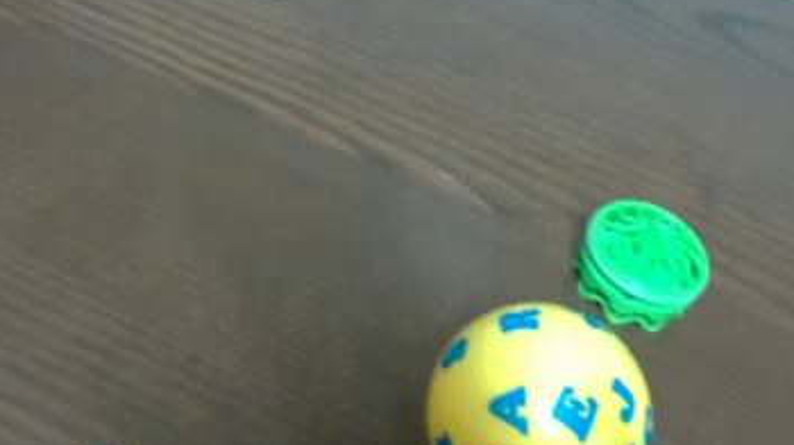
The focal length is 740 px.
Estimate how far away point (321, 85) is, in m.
0.344
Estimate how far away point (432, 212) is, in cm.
30.7
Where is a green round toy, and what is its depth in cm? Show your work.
Location: (643, 253)
Opposite edges: (590, 219), (686, 306)
Size in pixels = √((686 − 590)² + (306 − 219)²) = 130 px
True size ≈ 5.0 cm
Depth = focal length × true size ÷ size in pixels = 740 × 5.0 ÷ 130 = 28.5 cm
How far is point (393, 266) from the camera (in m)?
0.283
